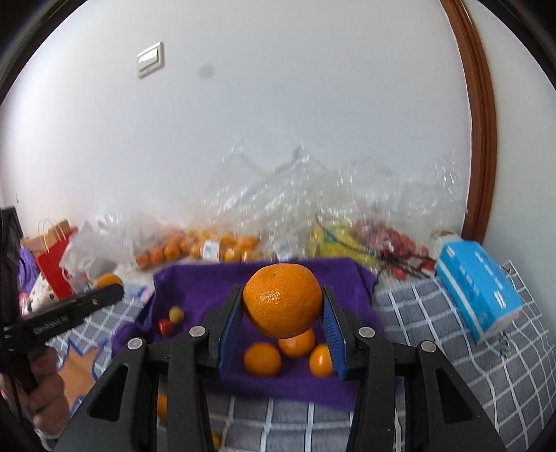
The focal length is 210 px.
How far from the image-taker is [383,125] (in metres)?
0.365

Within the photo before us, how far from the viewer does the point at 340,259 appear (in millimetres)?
329

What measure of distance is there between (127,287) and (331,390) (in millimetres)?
429

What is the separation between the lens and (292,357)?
22.0 centimetres

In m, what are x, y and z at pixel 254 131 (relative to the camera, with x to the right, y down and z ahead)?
(-0.057, -0.217, 0.403)

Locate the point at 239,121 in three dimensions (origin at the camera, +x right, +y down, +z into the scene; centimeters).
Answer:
(-8.8, -24.0, 39.5)

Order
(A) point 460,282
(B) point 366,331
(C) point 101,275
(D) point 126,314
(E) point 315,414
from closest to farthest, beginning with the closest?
1. (B) point 366,331
2. (E) point 315,414
3. (A) point 460,282
4. (D) point 126,314
5. (C) point 101,275

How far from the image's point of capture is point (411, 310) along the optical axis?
249 millimetres

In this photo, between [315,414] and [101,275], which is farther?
[101,275]

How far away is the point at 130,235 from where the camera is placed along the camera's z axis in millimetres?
343

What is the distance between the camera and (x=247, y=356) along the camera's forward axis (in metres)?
0.204

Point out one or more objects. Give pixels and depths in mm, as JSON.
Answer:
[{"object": "bigger dimpled mandarin", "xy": [281, 300], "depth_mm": 99}, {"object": "purple towel", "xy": [195, 292], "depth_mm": 345}]

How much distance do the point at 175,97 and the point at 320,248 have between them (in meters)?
0.465

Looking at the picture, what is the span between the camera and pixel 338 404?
0.158 metres

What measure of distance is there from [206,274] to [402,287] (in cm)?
33.1

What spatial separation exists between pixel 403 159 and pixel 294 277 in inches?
16.87

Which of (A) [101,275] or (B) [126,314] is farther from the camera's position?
(A) [101,275]

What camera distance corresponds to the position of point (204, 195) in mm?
413
